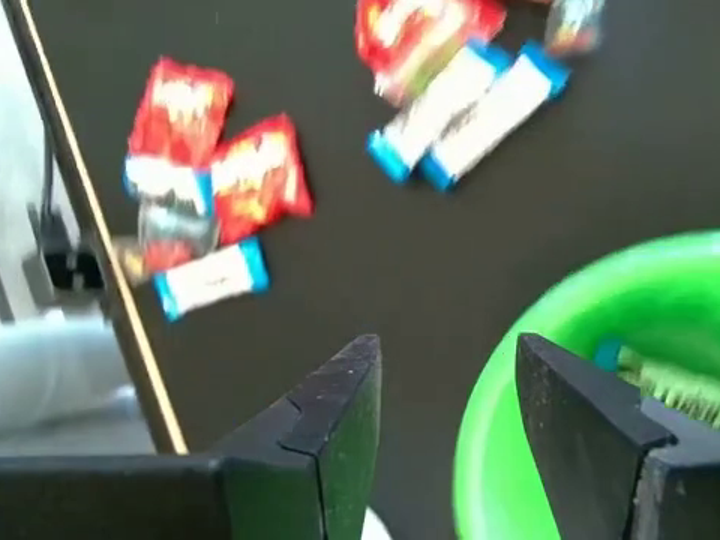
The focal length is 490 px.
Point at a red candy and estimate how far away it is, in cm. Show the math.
Location: (258, 182)
Edge pixels: (244, 133), (267, 224)
Size in the image = sqrt((267 - 244)^2 + (224 - 133)^2) = 94 px
Physical size ≈ 6.8 cm
Distance = focal length * physical size / size in the image = 490 * 6.8 / 94 = 35.4 cm
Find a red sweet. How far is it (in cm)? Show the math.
Location: (182, 111)
Edge pixels: (168, 158), (196, 66)
Size in the image = sqrt((196 - 168)^2 + (158 - 66)^2) = 96 px
Physical size ≈ 7.5 cm
Distance = focal length * physical size / size in the image = 490 * 7.5 / 96 = 38.3 cm
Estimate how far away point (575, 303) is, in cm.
16.1
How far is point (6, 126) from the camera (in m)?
1.698
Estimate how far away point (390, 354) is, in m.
0.329
